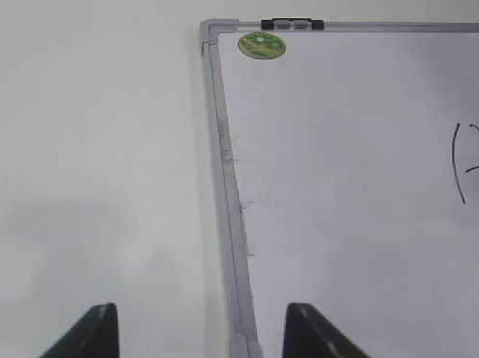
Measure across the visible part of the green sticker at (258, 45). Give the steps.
Actual span: about 5.3 cm
Edge pixels: (238, 45), (285, 45)
Span in pixels = 285 - 238 = 47 px
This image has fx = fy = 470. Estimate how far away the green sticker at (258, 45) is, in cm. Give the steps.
Depth = focal length * actual span / span in pixels = 470 * 5.3 / 47 = 53.0 cm
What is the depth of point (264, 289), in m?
0.34
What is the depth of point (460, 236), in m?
0.38
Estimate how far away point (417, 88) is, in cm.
49.5
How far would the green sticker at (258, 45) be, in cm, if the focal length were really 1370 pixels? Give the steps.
Depth = focal length * actual span / span in pixels = 1370 * 5.3 / 47 = 154.5 cm
